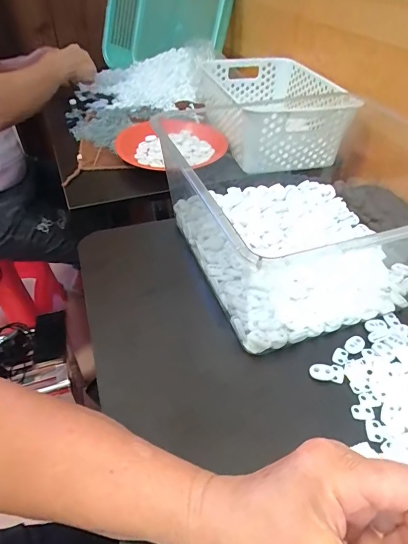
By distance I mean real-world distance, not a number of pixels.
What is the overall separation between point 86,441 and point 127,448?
30mm

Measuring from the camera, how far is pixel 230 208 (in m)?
0.50

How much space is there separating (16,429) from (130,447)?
8.3 centimetres

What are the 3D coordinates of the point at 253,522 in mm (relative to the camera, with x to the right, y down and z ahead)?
(25, 127, 188)

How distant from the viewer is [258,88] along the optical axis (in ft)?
2.77

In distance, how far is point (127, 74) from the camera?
114.4cm

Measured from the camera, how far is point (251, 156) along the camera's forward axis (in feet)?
2.04

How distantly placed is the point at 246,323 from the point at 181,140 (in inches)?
17.94

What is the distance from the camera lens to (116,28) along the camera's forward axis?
1.21m

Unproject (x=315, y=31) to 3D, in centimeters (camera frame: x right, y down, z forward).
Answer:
(23.1, -49.8, 76.4)

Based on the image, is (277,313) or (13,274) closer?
(277,313)

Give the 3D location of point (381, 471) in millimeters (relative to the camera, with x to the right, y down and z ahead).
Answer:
(90, 101, 186)

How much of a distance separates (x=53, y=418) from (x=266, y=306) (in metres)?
0.23

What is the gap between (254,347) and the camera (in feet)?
1.19

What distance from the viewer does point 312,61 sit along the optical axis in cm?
79.4

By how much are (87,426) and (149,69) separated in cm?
106.4

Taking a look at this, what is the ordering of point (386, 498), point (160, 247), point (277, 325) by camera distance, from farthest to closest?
point (160, 247), point (277, 325), point (386, 498)

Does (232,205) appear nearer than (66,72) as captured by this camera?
Yes

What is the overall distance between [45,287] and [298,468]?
1.38 m

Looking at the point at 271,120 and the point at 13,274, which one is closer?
the point at 271,120

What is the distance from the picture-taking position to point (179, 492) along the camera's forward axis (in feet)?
0.71

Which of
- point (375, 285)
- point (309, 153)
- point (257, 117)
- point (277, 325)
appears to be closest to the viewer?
point (277, 325)

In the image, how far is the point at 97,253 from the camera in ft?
1.54
